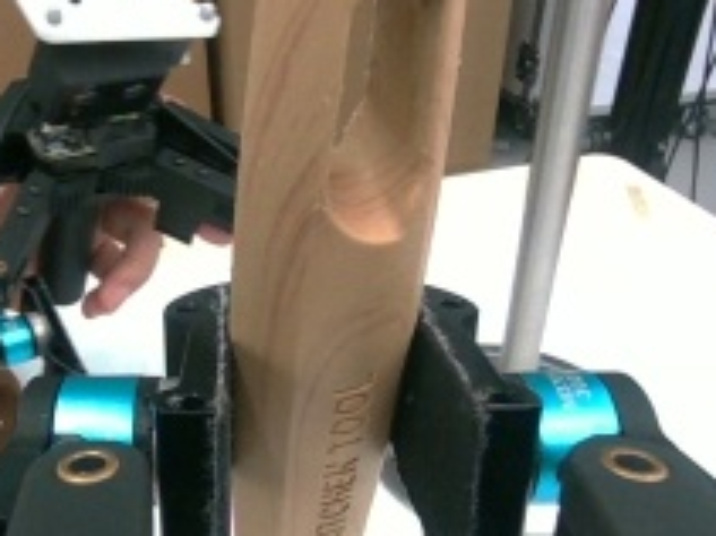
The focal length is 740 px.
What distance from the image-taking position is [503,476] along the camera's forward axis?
0.08 meters

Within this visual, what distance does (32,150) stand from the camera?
0.25m

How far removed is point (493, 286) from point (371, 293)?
1.498ft

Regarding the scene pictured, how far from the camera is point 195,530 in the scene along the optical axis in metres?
0.07

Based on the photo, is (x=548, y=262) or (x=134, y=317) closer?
(x=548, y=262)

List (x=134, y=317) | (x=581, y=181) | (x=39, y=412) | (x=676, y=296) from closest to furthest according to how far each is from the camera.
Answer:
(x=39, y=412)
(x=134, y=317)
(x=676, y=296)
(x=581, y=181)

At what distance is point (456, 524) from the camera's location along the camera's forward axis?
0.08 metres

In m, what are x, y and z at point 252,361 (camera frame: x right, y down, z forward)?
(-0.013, 0.011, 0.087)

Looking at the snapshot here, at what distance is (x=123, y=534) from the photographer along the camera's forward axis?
0.06m

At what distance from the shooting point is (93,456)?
2.49 inches

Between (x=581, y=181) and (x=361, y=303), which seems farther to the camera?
(x=581, y=181)

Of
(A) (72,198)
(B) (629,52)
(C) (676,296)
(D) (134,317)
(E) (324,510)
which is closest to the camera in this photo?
(E) (324,510)

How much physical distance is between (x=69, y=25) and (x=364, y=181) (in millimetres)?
183

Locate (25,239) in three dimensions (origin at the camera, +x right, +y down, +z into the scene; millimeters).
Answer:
(-111, -10, 233)

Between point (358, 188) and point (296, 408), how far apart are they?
2.7 centimetres

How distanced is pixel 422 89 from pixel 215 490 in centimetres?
4.7

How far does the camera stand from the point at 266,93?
0.237ft

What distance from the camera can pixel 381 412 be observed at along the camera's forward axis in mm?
94

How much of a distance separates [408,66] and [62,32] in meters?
0.18

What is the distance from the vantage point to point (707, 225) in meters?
0.64

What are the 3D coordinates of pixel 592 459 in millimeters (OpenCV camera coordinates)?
(21, 18, 72)

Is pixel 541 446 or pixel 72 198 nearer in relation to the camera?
pixel 541 446

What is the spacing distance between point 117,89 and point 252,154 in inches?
8.13
